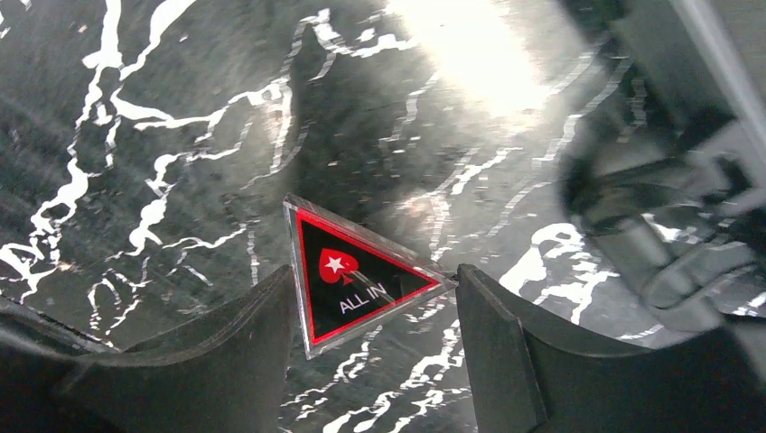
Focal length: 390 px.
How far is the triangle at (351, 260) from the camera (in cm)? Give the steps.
True size ≈ 4.8 cm
Opposite edges: (327, 211), (382, 322)
Size in the image = √((382 - 327)² + (322 - 211)²) = 124 px
Distance = focal length × true size / size in the image = 390 × 4.8 / 124 = 15.1 cm
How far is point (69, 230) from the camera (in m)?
0.182
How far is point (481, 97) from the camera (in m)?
0.164
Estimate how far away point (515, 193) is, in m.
0.185
